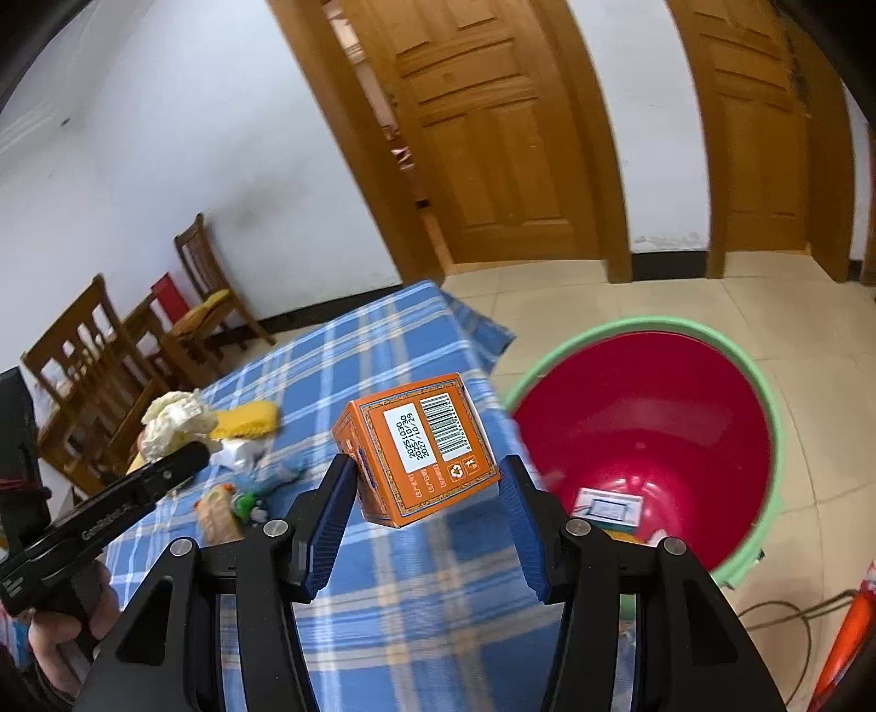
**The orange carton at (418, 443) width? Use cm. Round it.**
5 cm

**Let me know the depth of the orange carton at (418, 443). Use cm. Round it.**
11 cm

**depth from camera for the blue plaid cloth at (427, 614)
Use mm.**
152 mm

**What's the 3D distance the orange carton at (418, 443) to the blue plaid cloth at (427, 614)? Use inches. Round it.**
5 in

